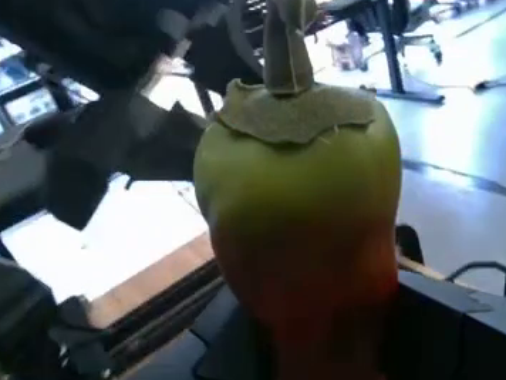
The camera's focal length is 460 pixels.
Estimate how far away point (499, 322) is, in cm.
5.8
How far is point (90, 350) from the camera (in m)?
0.544
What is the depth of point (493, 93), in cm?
294.5
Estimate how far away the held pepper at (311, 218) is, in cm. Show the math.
Physical span ≈ 3.1 cm
Edge pixels: (207, 221), (395, 217)
Apparent span = √((395 - 207)² + (221 - 217)²) = 188 px
Depth = focal length · physical span / apparent span = 460 · 3.1 / 188 = 7.6 cm
